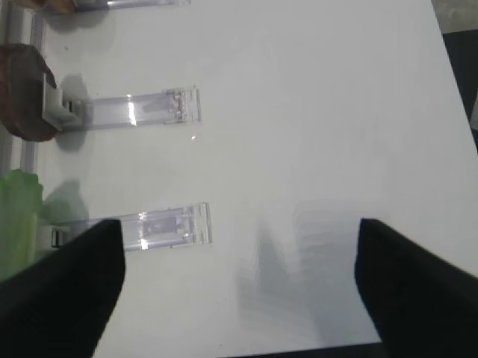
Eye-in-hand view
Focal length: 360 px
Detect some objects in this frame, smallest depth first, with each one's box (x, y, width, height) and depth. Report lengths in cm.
- green lettuce: [0, 170, 43, 110], 29.2 cm
- brown food item: [0, 44, 58, 98], 30.7 cm
- clear plastic strip: [58, 203, 154, 48], 34.3 cm
- clear plastic strip: [19, 12, 24, 161], 36.5 cm
- clear plastic strip: [62, 87, 139, 45], 38.0 cm

